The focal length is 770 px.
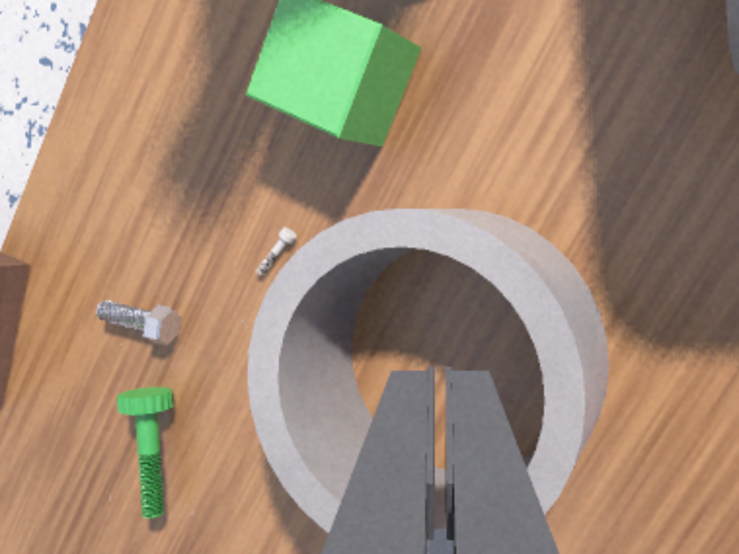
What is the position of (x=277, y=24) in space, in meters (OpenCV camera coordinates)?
(-0.026, -0.074, 0.227)

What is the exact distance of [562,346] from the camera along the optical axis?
186mm

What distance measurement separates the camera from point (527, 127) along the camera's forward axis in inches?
9.18

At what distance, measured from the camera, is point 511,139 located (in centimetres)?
23.6

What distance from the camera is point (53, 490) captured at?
325 millimetres

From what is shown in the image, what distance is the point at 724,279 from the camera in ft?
0.70

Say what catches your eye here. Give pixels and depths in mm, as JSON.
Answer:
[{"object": "bolt", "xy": [277, 248], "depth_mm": 268}, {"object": "cube", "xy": [332, 69], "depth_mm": 221}]

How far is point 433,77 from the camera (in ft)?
0.80

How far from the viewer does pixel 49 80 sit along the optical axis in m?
0.31

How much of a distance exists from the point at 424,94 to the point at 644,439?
0.13 metres

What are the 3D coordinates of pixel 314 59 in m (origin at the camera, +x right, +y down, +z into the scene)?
(-0.015, -0.063, 0.223)

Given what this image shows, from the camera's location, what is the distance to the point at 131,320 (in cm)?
29.0

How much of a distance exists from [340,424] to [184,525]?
0.309 feet
